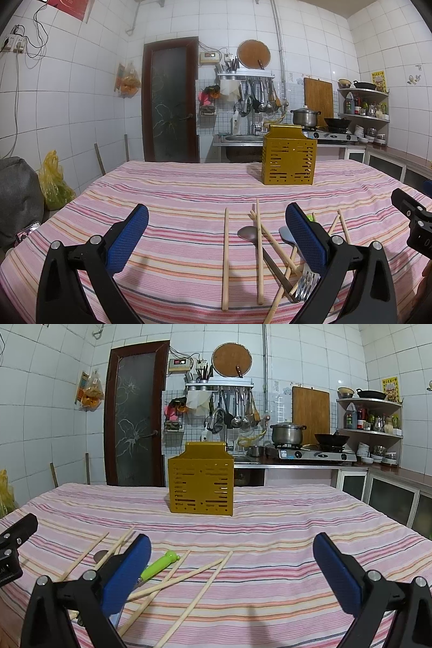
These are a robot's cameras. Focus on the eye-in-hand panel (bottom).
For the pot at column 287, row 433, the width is 6.2 inches.
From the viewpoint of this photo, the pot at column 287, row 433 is 54.6 inches away.
